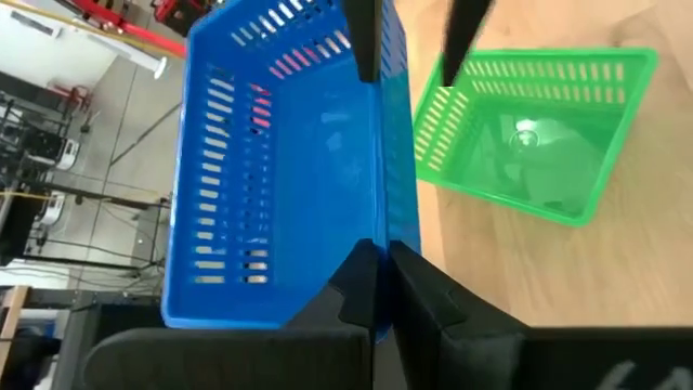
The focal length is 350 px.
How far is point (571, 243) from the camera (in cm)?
24.6
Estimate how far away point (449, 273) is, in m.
0.300
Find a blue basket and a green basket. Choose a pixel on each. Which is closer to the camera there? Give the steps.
Blue basket: at (297, 184), depth ≈ 19.4 cm
Green basket: at (521, 130), depth ≈ 29.2 cm
Depths: 19.4 < 29.2
Closer to the camera: blue basket
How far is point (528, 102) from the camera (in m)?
0.293
